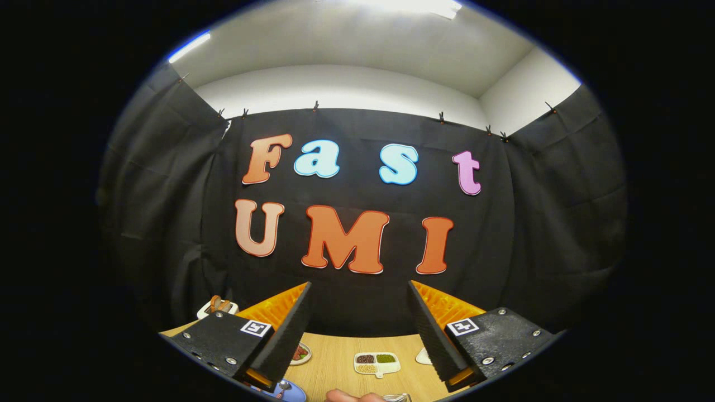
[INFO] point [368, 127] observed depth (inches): 33.7
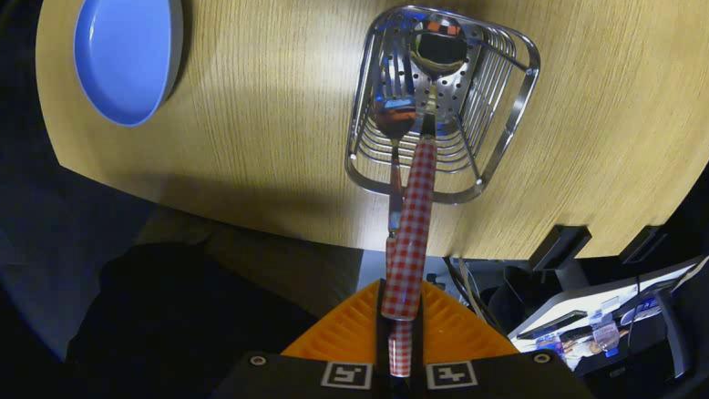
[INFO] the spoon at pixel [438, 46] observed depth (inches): 6.5
